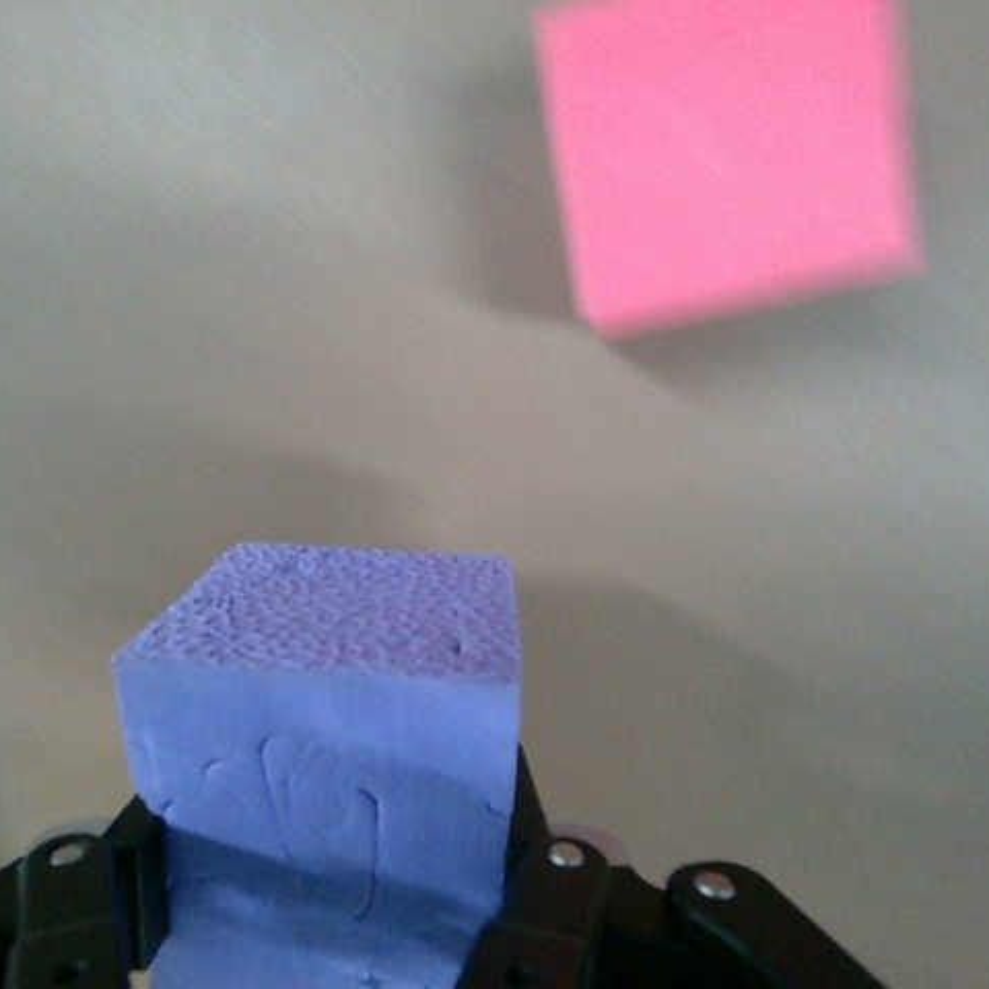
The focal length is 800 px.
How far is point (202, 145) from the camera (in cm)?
22.8
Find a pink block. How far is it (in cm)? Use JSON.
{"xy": [732, 159], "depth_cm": 14.9}
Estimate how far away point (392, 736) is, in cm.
11.0
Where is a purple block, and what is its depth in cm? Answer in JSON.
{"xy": [320, 701], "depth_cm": 11.0}
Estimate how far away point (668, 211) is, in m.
0.153
